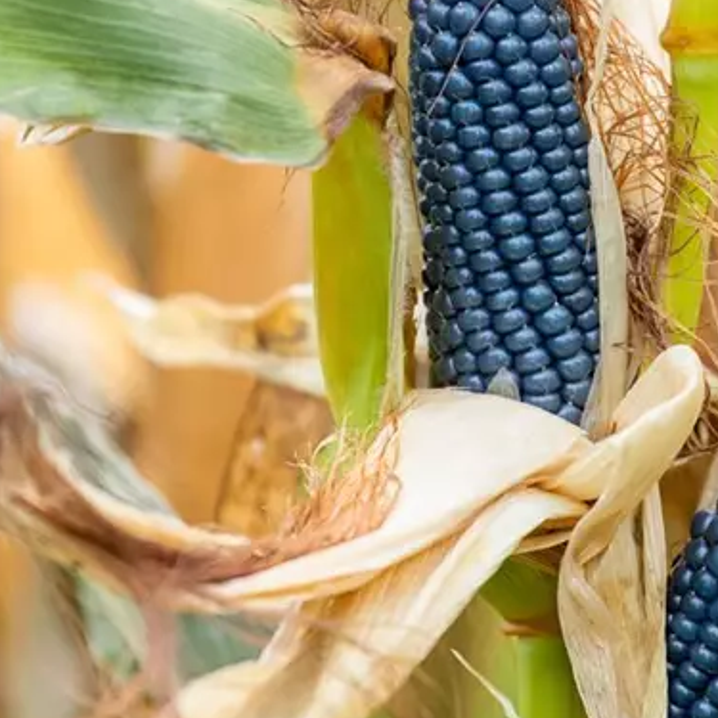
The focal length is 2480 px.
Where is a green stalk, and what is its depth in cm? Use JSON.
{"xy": [353, 270], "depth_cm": 57.6}
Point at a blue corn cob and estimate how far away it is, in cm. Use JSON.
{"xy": [502, 179], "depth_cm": 53.1}
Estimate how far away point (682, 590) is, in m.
0.560
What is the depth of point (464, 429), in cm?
53.0
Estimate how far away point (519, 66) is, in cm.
52.7
